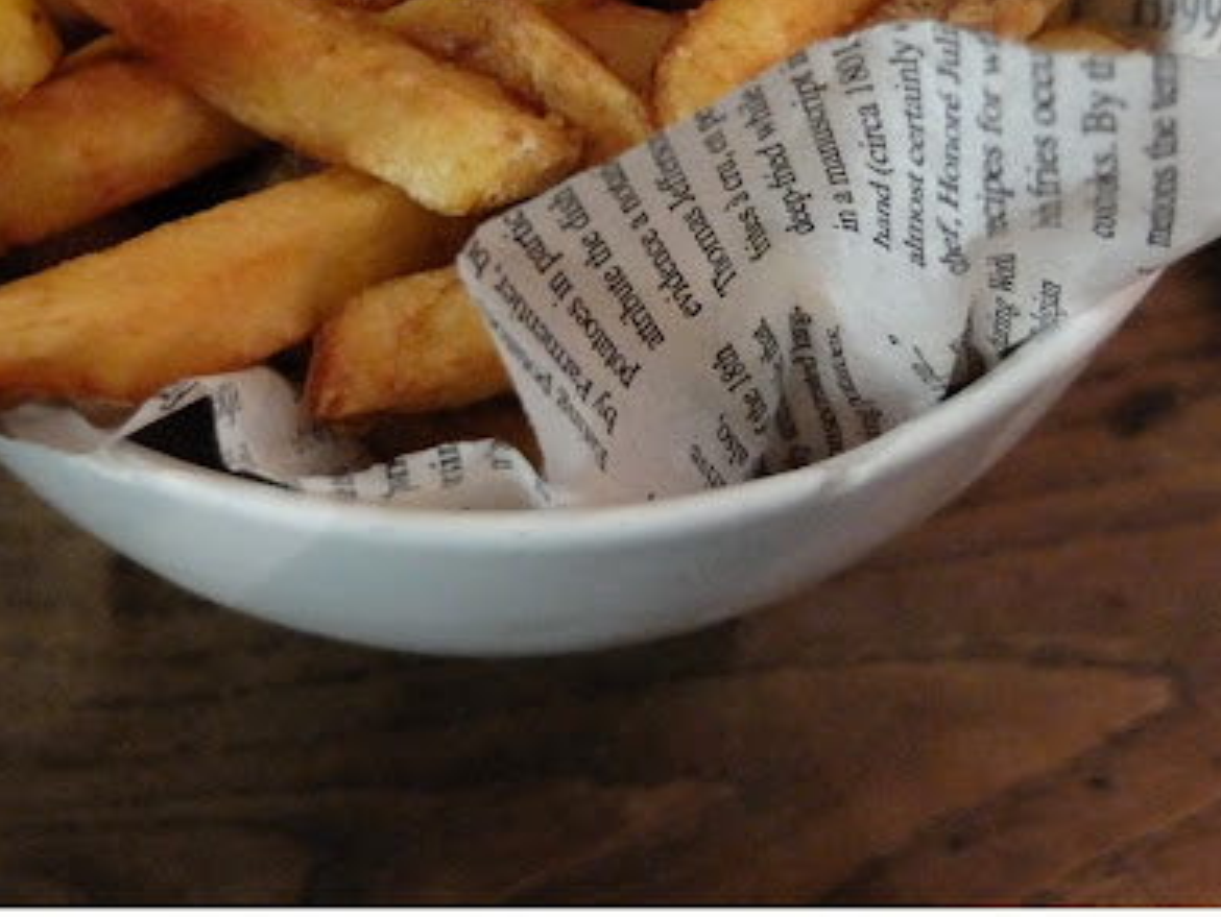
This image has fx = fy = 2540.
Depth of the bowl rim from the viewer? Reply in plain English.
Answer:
Looking through the camera, the bowl rim is about 282 millimetres away.
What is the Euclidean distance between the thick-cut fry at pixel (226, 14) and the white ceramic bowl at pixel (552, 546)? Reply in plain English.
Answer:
The thick-cut fry at pixel (226, 14) and the white ceramic bowl at pixel (552, 546) sit about 80 millimetres from each other.
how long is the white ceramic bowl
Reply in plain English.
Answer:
The estimated length of the white ceramic bowl is 124 millimetres.
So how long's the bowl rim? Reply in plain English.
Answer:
The true length of the bowl rim, not its pixel size, is 125 millimetres.
